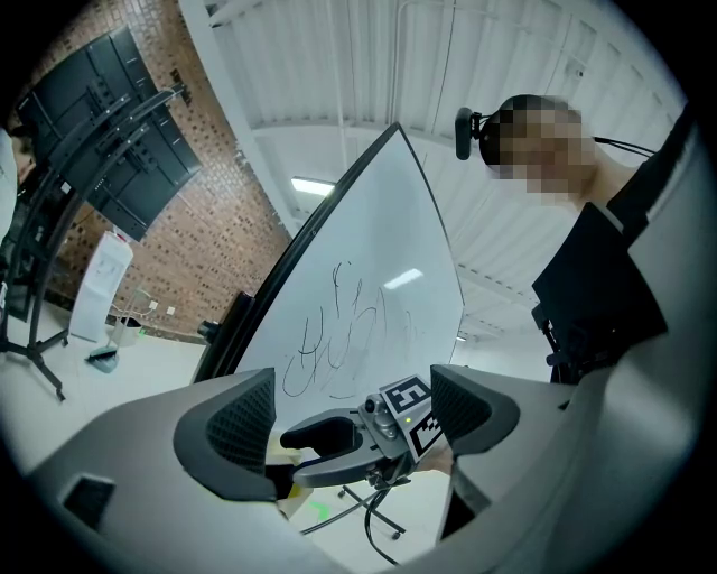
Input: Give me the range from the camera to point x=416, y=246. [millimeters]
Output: Roughly 464 mm.
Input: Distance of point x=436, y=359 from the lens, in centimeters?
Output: Roughly 74.0 cm.
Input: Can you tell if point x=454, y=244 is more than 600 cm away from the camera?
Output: Nope.
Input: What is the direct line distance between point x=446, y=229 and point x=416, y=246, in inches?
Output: Roughly 80.3 in.
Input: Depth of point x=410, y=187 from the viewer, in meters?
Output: Roughly 0.426 m.
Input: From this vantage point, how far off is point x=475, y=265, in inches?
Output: Roughly 93.9 in.
